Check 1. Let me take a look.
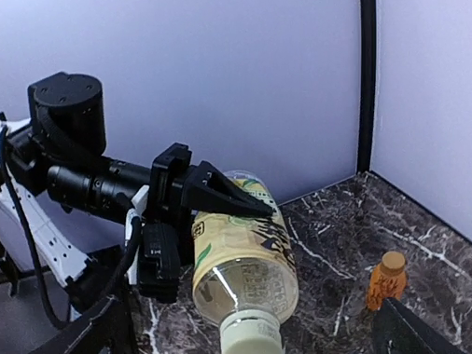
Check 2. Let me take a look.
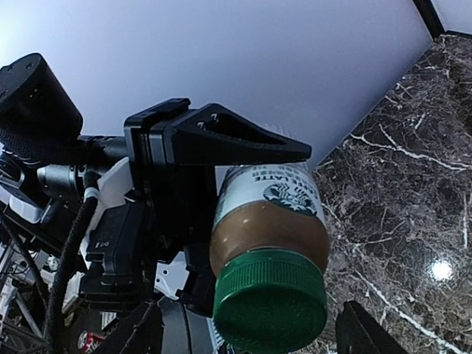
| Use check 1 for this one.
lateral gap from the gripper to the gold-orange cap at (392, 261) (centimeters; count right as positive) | 22.4 |
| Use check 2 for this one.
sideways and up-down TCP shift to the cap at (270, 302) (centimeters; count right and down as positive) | 0.6, -0.5 |
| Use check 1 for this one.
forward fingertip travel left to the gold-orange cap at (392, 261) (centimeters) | 27.7 |
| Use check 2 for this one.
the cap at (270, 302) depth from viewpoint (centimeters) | 9.4 |
